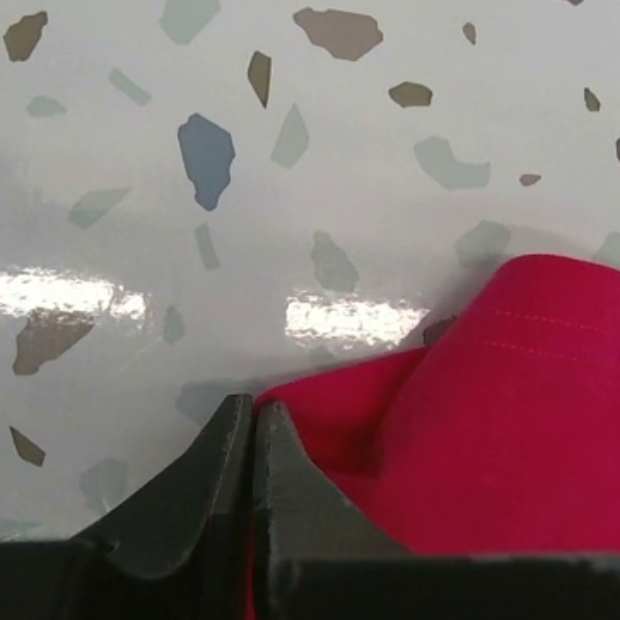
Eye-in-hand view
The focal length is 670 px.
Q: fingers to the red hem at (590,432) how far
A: The gap between the jaw tips and the red hem at (590,432) is about 7.7 cm.
